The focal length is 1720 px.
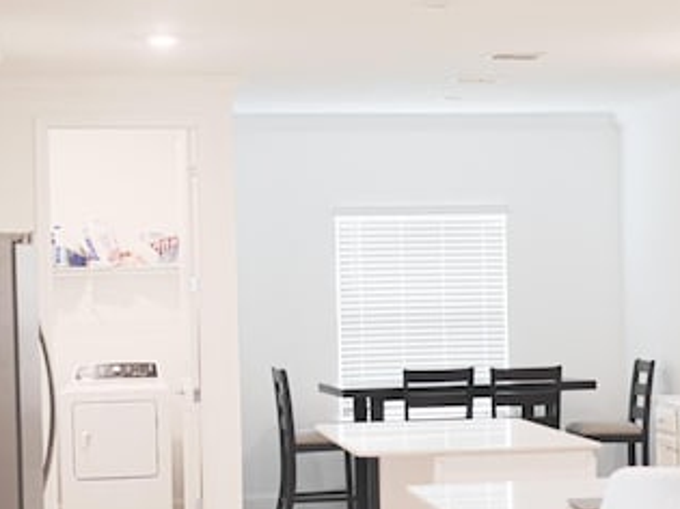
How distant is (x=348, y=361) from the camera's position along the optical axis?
37.2ft

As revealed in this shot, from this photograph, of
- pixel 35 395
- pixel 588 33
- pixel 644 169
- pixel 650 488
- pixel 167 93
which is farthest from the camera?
pixel 644 169

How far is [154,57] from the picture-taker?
28.1ft

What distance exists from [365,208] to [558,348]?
5.31ft

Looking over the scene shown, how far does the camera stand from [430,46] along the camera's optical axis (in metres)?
8.23

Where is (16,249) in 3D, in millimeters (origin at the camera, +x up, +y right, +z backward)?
(18, -1173, -6361)

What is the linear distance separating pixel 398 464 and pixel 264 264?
437 centimetres

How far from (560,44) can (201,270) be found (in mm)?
2419

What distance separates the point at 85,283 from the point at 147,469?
1.44 metres

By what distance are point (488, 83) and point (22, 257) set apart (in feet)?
13.0

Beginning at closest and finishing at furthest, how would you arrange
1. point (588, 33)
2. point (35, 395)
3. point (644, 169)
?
point (35, 395)
point (588, 33)
point (644, 169)

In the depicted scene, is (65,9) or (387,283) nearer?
(65,9)

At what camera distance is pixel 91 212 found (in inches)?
443

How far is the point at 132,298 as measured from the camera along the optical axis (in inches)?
444

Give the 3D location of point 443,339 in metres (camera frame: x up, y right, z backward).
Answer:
(-0.57, 0.69, -11.51)

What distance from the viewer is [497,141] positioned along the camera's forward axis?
11548 millimetres

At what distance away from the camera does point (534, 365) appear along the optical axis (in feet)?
38.0

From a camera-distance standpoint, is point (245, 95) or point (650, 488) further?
point (245, 95)

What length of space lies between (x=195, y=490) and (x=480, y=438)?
3.16 meters

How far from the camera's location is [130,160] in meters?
11.3

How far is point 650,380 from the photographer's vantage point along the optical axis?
1069 cm

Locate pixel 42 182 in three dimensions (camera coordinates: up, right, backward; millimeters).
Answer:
(384, -1582, -9329)

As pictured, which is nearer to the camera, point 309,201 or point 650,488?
point 650,488
